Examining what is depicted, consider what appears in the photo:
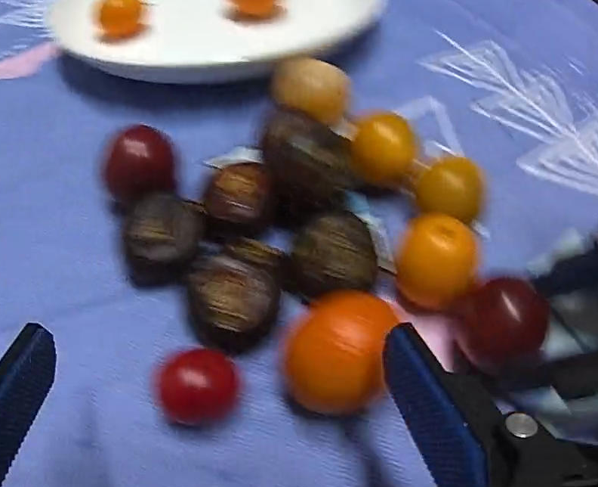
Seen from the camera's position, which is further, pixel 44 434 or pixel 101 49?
pixel 101 49

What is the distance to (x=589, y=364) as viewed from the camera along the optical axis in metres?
0.130

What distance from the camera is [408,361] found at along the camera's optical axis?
4.22 inches

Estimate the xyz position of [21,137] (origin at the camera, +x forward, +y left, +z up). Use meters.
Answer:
(0.252, 0.175, 0.066)

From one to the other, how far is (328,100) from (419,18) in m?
0.166

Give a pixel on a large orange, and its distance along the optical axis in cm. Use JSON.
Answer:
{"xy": [338, 353], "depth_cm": 13.9}

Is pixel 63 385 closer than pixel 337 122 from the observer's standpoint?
Yes

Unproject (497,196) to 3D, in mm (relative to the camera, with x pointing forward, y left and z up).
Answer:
(229, -106, 22)

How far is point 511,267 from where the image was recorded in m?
0.204

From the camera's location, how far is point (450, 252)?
17.1cm

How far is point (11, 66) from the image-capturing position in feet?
0.997

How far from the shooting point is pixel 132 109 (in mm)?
266

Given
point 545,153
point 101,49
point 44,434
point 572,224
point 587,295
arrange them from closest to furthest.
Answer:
point 44,434 < point 587,295 < point 572,224 < point 545,153 < point 101,49

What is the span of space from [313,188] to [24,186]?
6.46 inches

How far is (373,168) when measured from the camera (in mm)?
213

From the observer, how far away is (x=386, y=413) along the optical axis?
0.164 m

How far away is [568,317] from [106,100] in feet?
0.958

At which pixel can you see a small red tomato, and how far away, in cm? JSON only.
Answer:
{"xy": [198, 385], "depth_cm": 14.6}

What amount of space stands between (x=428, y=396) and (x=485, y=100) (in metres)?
0.238
